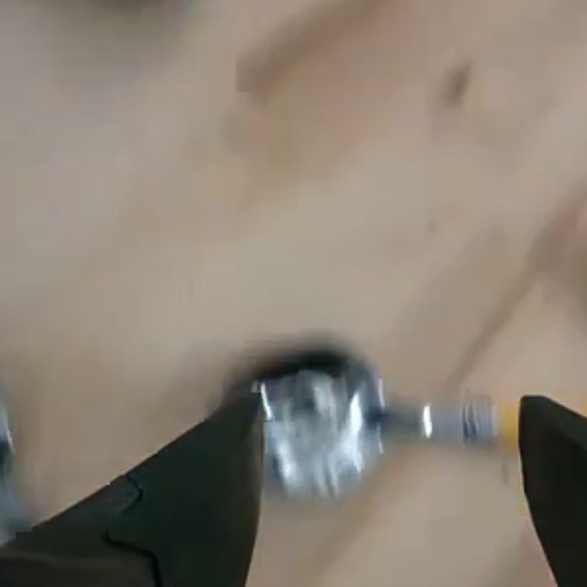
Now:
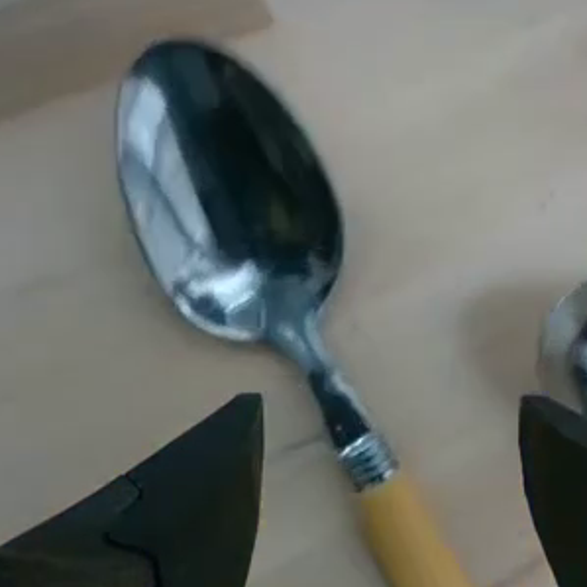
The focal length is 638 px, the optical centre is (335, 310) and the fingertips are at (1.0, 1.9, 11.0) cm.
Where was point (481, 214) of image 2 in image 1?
[139, 317]
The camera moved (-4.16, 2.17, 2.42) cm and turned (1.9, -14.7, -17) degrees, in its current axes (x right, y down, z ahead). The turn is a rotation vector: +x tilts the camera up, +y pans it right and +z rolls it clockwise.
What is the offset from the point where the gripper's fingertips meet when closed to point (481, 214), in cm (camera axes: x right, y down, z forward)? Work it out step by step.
In image 1: (139, 317)
Lens distortion: small
Corrected for the turn = (139, 317) rotated by (-1.9, 14.7, 17) degrees = (309, 306)
Shift in x = 309 − 481 = -172 px
Pixels from centre = 309 − 335 = -26 px
Depth = (focal length × move right − pixels from centre × move ahead) / shift = (638 × (-4.16) − (-26) × 2.42) / (-172) = (-2654.08 − (-62.92)) / (-172) = -2591.16 / (-172) = 15.1 cm
Right of the camera = (x − centre x) × depth / focal length = (481 − 335) × 15.1 / 638 = 3.5 cm
Down from the camera = (y − centre y) × depth / focal length = (214 − 310) × 15.1 / 638 = -2.3 cm
Offset = (right, down, depth) − fingertips = (3.5, -2.3, 15.1) − (1.0, 1.9, 11.0) = (2.5, -4.2, 4.1) cm
If I closed now, would that point be between the fingertips? no
